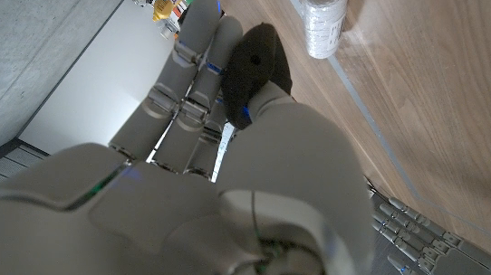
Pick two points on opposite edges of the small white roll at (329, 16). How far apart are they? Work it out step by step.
Physical size ≈ 5.0 cm
Edges: (302, 13), (344, 18)
Apparent size = sqrt((344 - 302)^2 + (18 - 13)^2) = 42 px
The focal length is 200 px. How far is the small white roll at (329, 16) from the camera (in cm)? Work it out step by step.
Distance = focal length * physical size / apparent size = 200 * 5.0 / 42 = 23.8 cm
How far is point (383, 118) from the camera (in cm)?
41.3
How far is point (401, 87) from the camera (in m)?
0.312
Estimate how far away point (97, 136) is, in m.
2.067
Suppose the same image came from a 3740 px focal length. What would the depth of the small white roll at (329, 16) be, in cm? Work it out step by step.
Distance = focal length * physical size / apparent size = 3740 * 5.0 / 42 = 445.2 cm
